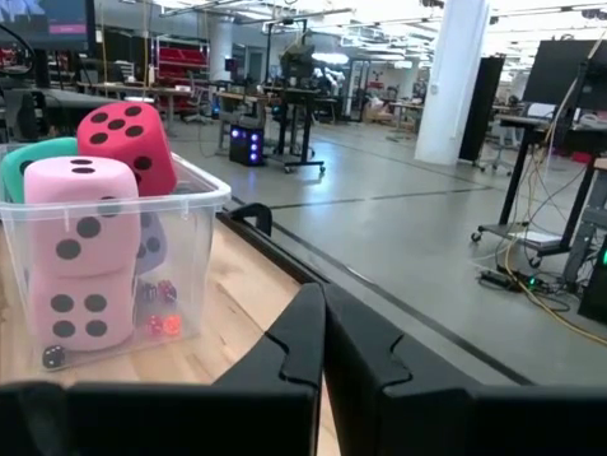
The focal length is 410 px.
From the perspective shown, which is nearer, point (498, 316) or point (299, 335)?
point (299, 335)

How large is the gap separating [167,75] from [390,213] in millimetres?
3611

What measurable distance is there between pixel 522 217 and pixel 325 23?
381.7 centimetres

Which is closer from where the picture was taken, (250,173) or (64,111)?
(64,111)

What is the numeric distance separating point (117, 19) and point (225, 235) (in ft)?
18.38

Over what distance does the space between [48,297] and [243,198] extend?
352.8cm

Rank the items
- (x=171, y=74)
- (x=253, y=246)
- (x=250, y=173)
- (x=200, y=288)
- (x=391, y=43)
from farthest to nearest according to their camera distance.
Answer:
(x=391, y=43) → (x=171, y=74) → (x=250, y=173) → (x=253, y=246) → (x=200, y=288)

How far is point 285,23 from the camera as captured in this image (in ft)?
18.48

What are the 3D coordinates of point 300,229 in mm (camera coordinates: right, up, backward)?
(-24, -15, -3217)

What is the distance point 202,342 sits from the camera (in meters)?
0.40

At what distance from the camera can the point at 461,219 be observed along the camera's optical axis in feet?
12.99

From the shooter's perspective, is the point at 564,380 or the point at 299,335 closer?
the point at 299,335

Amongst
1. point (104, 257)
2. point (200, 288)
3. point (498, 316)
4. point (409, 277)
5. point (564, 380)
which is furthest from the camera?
point (409, 277)

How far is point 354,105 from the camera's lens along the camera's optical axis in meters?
6.40

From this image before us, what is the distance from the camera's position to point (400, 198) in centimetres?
447.6

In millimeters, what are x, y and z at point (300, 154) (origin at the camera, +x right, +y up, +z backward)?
(-38, 915, -5179)

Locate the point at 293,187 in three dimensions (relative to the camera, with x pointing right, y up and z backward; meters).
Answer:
(-0.112, 0.421, -4.347)

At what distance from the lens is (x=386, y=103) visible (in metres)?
6.29

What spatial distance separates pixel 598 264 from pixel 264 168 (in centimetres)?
351.6

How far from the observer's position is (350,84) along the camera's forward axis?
6.21m

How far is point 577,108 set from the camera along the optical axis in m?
2.71

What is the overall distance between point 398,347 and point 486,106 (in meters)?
6.62

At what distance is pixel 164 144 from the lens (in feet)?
1.28
